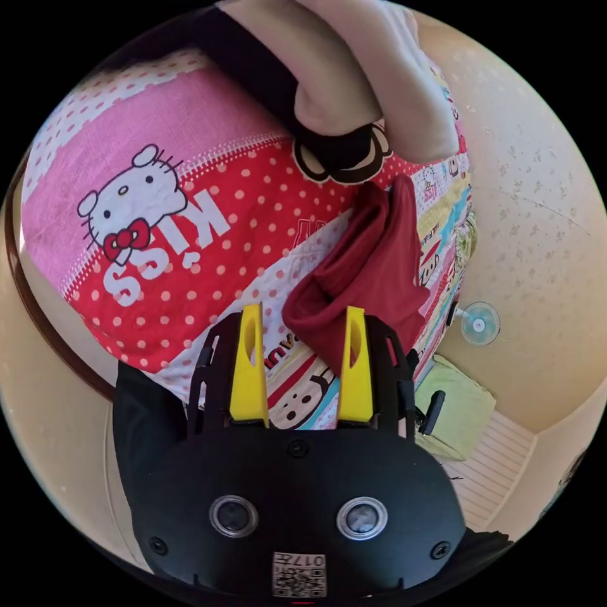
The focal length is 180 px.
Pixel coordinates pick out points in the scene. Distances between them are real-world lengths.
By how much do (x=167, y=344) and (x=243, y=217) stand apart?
117mm

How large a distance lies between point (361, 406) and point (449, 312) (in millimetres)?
1545

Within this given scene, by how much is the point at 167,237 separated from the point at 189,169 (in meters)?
0.052

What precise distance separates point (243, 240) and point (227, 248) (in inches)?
0.61

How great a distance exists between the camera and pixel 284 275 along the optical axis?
168 millimetres

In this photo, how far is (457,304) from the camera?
1148 mm

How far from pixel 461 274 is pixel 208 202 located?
1.544 metres

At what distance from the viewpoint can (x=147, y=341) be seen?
4.09 inches

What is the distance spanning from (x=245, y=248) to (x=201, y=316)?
6.4 centimetres

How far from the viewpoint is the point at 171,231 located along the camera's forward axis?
0.311 ft

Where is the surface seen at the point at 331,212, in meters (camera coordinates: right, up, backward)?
(0.029, 0.109, -0.181)

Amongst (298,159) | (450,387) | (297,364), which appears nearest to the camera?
(298,159)

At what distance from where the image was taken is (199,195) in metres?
0.098

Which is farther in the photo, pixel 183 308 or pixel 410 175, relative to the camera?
pixel 410 175

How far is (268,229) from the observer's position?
0.469ft

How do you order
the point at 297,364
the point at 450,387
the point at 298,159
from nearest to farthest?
the point at 298,159
the point at 297,364
the point at 450,387

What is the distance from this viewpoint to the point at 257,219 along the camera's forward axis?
134 millimetres

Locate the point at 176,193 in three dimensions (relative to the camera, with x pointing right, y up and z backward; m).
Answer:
(-0.089, 0.080, -0.088)

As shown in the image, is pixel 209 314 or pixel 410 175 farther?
pixel 410 175

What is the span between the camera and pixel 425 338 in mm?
782

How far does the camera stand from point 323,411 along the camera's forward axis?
337 mm

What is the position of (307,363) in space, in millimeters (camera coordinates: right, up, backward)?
(3, -74, -239)

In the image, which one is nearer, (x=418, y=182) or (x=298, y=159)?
(x=298, y=159)
